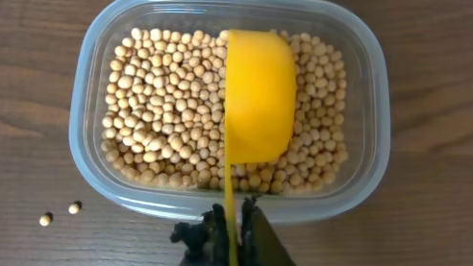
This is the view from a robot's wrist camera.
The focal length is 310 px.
<question>The bowl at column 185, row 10, relative to the gripper: left side or right side?</question>
<answer>Pretty sure it's left.</answer>
<question>0.2 metres forward along the gripper axis — would that still leave it short of the bowl? Write 1 for yes and 0 for no.</question>
<answer>0</answer>
<question>In the gripper frame, how far must I translate up or down so I'm aligned with the bowl (meters)?</question>
<answer>Jog 0.058 metres up.</answer>
